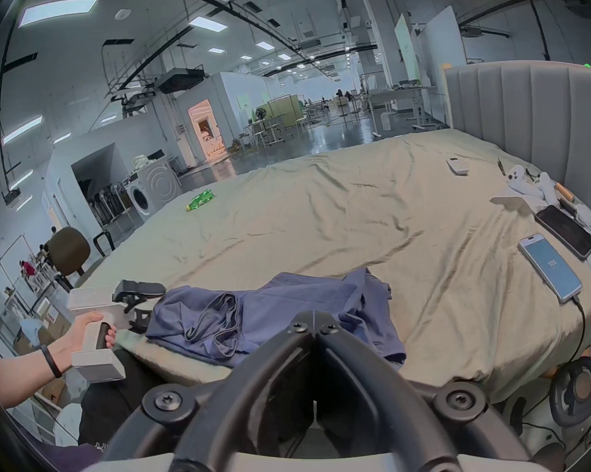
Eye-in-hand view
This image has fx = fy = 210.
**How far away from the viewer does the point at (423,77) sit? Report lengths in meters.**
2.424m

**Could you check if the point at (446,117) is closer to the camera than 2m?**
no

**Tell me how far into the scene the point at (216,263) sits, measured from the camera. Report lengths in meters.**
0.521m

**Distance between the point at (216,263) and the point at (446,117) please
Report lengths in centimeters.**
382.1cm

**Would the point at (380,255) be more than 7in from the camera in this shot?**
yes

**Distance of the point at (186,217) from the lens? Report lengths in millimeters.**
933mm

